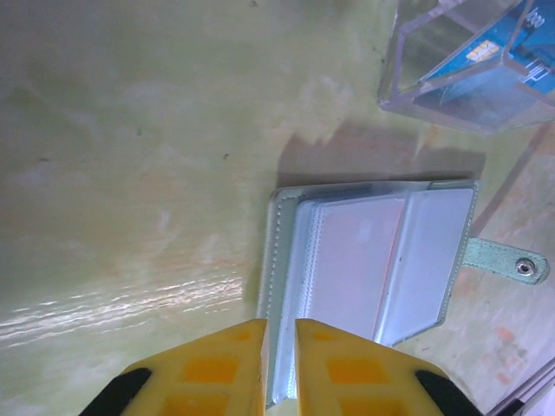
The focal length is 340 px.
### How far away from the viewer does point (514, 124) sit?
18 centimetres

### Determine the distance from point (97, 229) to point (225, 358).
6 centimetres

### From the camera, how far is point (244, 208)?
12 centimetres

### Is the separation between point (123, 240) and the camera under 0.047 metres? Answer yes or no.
no

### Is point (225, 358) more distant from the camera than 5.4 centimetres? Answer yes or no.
yes

